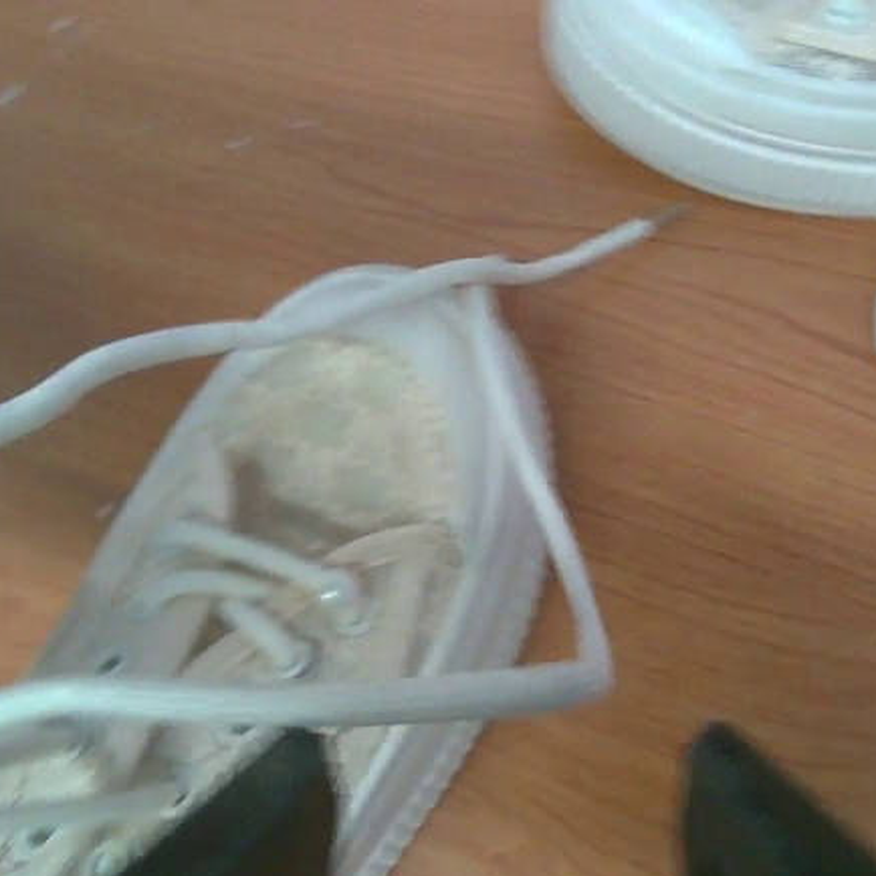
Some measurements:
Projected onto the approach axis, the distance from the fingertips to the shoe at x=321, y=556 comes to 8 cm.
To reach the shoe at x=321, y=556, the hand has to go left.
